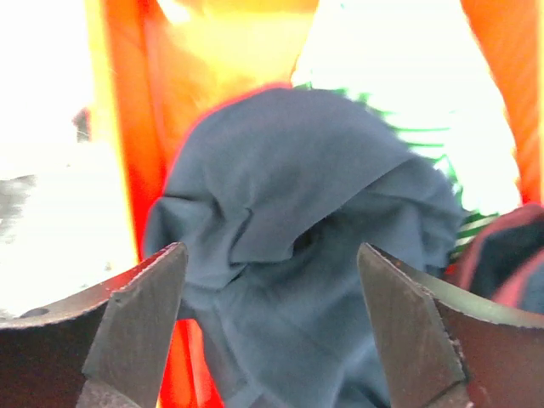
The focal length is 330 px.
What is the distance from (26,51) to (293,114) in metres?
0.197

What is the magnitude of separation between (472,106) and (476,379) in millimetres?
214

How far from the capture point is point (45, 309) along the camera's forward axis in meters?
0.078

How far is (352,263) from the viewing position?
18.5cm

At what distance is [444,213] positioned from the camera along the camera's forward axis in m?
0.196

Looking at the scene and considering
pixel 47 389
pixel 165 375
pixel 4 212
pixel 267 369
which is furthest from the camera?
pixel 4 212

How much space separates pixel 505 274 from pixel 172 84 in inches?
10.28

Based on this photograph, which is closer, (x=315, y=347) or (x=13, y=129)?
(x=315, y=347)

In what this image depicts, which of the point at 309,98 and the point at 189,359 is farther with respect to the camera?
the point at 189,359

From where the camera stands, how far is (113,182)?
0.197m

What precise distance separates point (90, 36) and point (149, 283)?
16.2cm

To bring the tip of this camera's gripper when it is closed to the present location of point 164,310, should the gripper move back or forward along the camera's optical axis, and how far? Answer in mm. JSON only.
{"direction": "back", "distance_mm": 30}

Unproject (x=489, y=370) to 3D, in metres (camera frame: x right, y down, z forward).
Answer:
(0.039, 0.030, 0.060)

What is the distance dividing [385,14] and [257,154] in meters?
0.138

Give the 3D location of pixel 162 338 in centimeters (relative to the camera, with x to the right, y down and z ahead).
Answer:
(-4.0, 4.7, 11.9)

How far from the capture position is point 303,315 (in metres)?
0.191

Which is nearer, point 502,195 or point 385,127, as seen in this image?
point 385,127

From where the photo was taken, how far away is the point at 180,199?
0.695ft

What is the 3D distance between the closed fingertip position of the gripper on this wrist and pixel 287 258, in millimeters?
41

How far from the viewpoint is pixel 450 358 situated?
0.241 feet

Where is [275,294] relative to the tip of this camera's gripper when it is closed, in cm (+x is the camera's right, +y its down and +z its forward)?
(0.2, 3.2, 4.8)

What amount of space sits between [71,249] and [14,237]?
0.047 meters

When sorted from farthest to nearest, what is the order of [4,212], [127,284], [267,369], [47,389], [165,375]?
[4,212], [165,375], [267,369], [127,284], [47,389]

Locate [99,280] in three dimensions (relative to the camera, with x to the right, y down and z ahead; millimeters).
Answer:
(-150, 63, 282)

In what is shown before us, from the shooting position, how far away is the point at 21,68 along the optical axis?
0.233 m

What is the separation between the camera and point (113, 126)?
193 millimetres

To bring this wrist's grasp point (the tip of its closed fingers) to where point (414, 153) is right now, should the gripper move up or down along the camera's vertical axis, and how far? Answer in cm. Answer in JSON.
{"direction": "up", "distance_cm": 4.8}
